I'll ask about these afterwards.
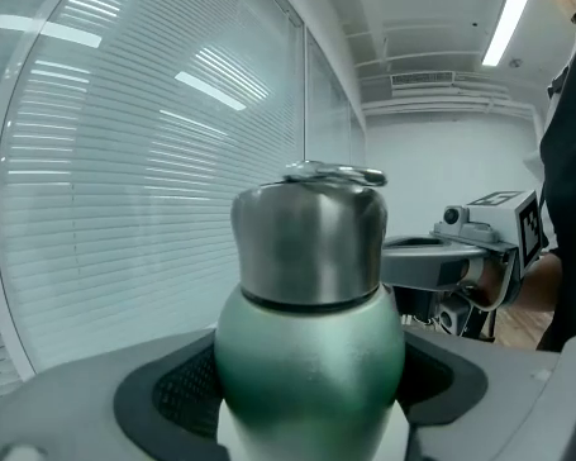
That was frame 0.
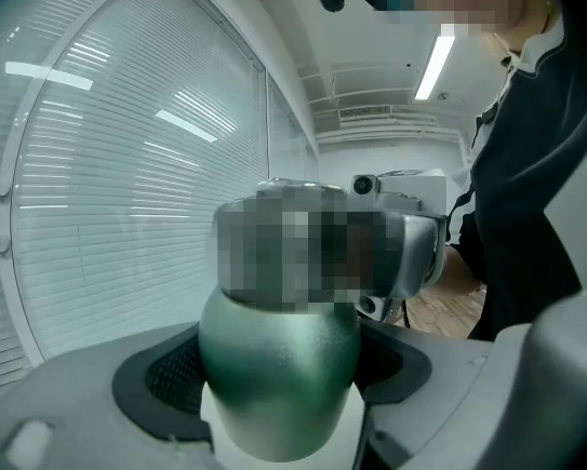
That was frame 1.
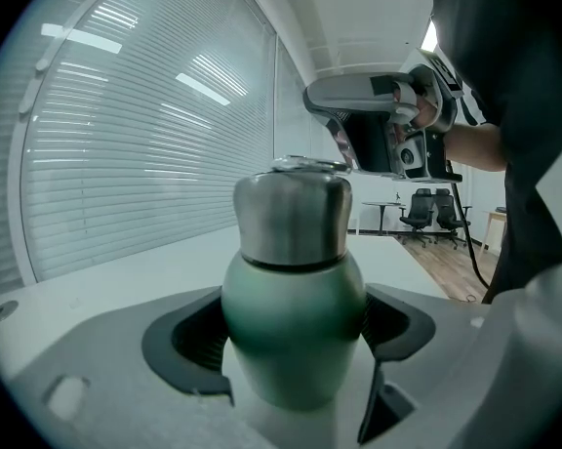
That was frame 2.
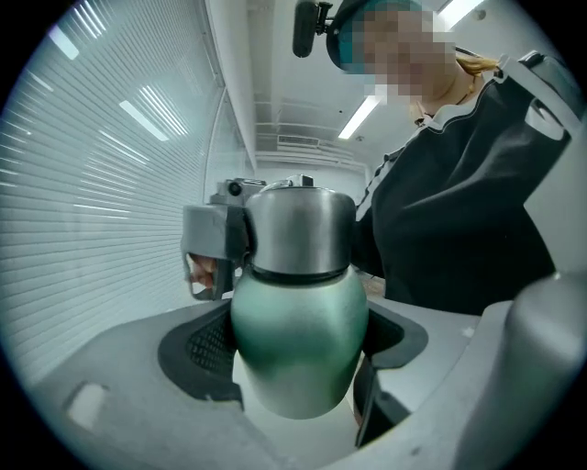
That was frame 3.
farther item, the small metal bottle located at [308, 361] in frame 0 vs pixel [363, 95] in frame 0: pixel [363, 95] in frame 0
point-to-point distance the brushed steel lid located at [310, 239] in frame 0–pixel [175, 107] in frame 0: 22.7 inches
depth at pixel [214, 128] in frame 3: 32.9 inches
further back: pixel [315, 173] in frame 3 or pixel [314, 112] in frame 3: pixel [315, 173] in frame 3
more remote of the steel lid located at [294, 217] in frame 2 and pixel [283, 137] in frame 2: pixel [283, 137] in frame 2
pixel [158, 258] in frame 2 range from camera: 11.8 inches
